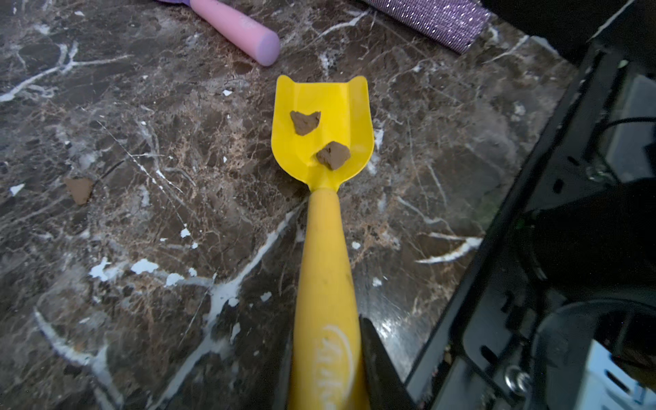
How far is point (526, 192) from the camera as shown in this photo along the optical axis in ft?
0.618

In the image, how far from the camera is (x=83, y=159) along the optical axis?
162 mm

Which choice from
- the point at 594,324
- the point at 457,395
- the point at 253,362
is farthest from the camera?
the point at 594,324

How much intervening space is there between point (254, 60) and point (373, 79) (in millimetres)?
113

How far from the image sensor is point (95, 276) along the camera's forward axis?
0.138 metres

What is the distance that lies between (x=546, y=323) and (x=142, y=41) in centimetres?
36.4

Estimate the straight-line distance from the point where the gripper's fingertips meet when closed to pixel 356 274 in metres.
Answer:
0.065

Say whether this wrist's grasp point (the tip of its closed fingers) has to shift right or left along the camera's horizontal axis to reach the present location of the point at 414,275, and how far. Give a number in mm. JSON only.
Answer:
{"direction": "right", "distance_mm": 64}

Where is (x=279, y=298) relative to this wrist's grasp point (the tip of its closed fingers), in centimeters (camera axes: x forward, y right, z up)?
(5.0, -2.7, -0.8)

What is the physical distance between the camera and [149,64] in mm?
198

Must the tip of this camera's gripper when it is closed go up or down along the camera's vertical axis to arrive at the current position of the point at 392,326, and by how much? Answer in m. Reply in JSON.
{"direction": "down", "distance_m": 0.026}

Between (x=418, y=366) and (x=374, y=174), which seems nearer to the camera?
(x=418, y=366)

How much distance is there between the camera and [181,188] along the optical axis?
163 mm

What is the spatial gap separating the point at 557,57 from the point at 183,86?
15.96 inches

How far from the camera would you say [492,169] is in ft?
0.657

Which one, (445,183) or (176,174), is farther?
(445,183)

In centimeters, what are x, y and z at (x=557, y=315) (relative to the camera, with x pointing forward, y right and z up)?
(14.3, 14.7, -6.8)

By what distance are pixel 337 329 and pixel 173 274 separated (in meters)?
0.120

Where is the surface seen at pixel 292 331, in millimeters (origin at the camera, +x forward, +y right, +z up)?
(77, -10, -42)

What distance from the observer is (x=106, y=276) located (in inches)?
5.44

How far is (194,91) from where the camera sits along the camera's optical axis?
0.634 ft

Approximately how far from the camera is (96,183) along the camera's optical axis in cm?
15.7

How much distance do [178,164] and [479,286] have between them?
0.747ft

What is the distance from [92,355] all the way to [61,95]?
0.180m

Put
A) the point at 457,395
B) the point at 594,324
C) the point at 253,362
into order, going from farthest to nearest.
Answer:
the point at 594,324, the point at 253,362, the point at 457,395

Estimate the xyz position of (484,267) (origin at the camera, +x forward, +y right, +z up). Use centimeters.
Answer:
(16.5, 11.7, -4.6)

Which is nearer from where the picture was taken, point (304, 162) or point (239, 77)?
point (304, 162)
